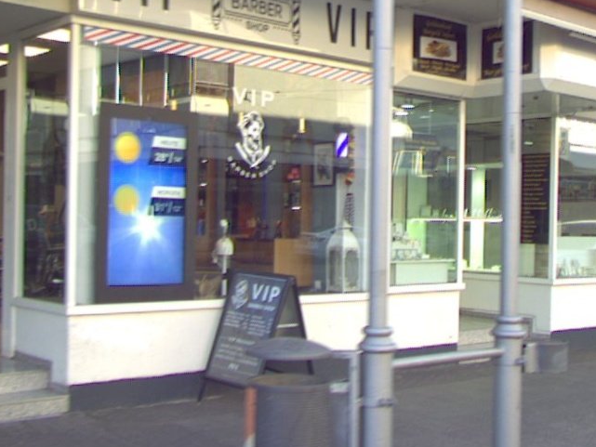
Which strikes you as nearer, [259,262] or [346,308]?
[346,308]

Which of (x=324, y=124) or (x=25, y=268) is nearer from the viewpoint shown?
(x=25, y=268)

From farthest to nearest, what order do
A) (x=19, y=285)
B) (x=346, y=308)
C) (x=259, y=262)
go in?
(x=259, y=262)
(x=346, y=308)
(x=19, y=285)

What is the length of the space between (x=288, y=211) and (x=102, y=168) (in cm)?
296

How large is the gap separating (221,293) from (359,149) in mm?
2088

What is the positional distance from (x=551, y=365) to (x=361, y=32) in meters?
3.80

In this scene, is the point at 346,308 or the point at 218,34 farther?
the point at 346,308

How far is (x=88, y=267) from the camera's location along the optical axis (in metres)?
6.83

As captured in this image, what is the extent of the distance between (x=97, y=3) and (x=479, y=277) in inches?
252

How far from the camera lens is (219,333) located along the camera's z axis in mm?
7344

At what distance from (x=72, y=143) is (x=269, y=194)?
3.47 meters

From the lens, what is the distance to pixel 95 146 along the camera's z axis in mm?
6845

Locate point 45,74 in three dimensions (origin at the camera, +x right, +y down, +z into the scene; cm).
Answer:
(-379, -215, 1381)

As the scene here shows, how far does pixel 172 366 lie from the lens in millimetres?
7186

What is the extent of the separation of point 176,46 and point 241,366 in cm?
243

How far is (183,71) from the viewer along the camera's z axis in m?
11.0

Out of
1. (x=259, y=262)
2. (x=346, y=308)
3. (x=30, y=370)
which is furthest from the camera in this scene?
(x=259, y=262)

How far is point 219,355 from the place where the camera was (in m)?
7.32

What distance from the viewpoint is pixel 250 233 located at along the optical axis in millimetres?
10736

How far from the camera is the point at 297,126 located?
912 cm

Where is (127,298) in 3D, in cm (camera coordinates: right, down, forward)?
(-127, 54, 687)

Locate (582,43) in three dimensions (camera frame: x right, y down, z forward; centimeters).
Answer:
(273, -166, 889)

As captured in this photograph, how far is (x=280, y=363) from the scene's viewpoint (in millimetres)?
7575
